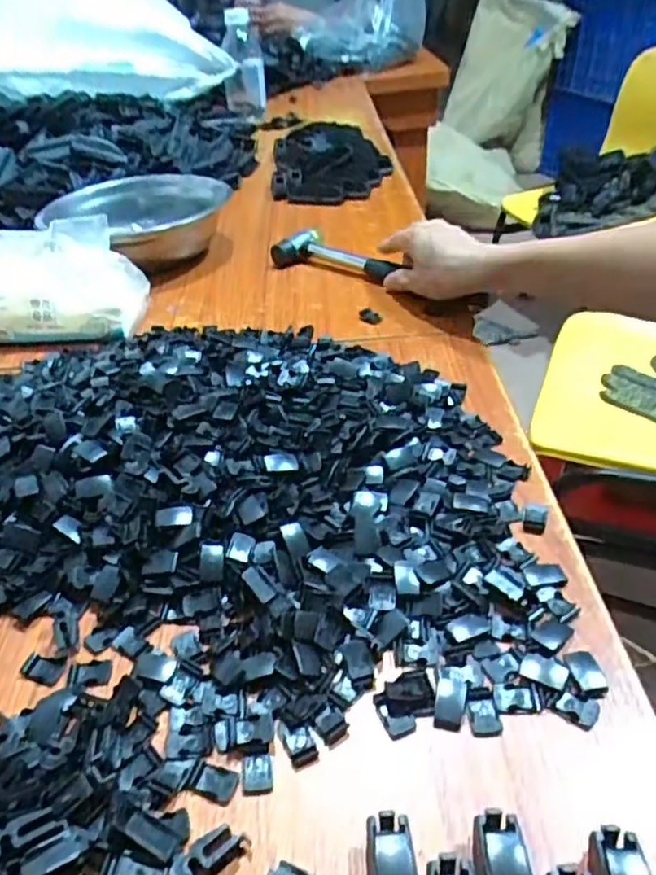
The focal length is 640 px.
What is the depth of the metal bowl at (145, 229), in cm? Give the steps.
Edges: (34, 224), (222, 211)
Real span ~ 20.7 cm
Span in the image = sqrt((222 - 34)**2 + (224 - 211)**2) = 188 px
Distance from the camera = focal length * real span / span in the image = 640 * 20.7 / 188 = 70.5 cm
